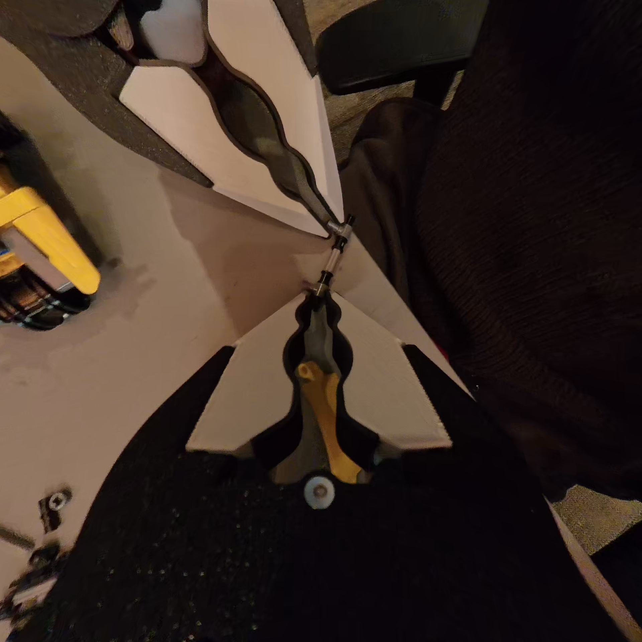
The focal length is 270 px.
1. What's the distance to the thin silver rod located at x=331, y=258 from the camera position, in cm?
15.7cm
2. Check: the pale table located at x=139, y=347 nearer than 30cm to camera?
Yes
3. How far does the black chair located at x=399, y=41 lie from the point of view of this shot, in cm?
28.5cm
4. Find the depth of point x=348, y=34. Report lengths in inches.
11.2in
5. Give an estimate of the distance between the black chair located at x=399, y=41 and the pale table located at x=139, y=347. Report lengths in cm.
38.6cm
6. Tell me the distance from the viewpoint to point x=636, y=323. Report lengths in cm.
15.8cm
